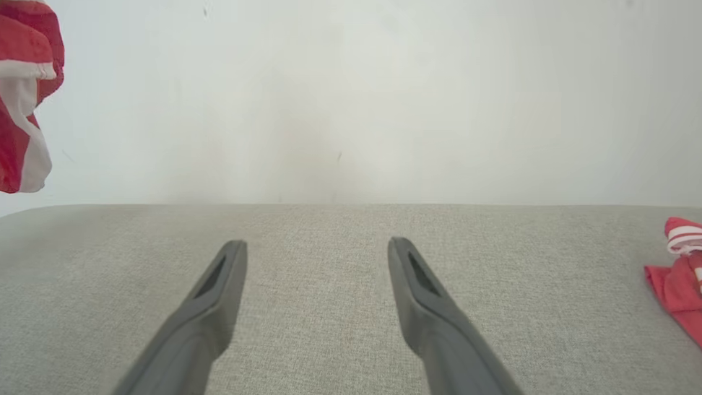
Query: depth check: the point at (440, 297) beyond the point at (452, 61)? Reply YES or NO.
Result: NO
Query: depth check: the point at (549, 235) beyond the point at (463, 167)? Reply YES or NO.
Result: NO
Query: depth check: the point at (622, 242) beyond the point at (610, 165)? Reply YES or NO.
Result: NO
